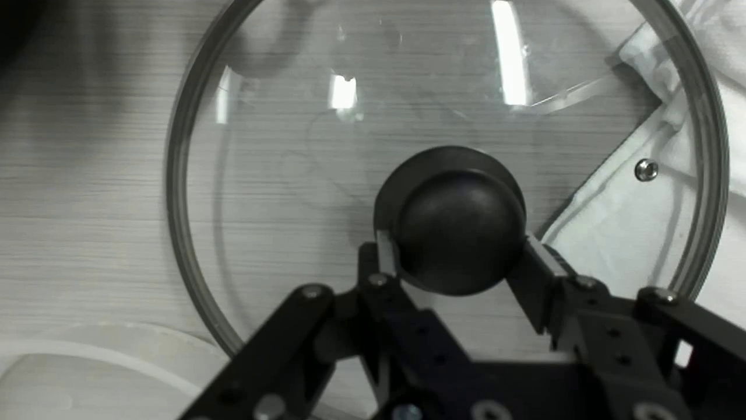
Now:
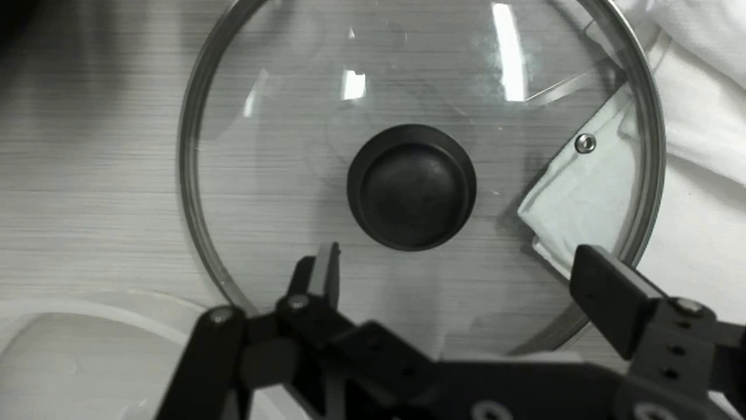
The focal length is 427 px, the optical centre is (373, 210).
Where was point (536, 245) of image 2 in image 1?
hidden
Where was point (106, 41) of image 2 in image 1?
[107, 62]
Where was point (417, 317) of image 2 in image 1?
hidden
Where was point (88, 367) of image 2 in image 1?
[83, 401]
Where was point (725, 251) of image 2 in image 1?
out of view
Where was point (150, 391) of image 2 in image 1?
out of view
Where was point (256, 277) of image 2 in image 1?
[260, 310]
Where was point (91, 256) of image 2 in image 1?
[88, 286]
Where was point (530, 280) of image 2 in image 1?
hidden
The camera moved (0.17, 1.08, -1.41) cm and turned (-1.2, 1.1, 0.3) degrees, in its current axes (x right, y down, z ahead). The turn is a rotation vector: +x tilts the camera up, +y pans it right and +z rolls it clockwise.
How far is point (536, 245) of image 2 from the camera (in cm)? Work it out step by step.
Same point in image 1: hidden, so can't triangulate
Depth by eye: about 23.1 cm
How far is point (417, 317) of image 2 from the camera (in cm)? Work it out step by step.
Same point in image 1: hidden, so can't triangulate
Depth by eye: about 25.1 cm
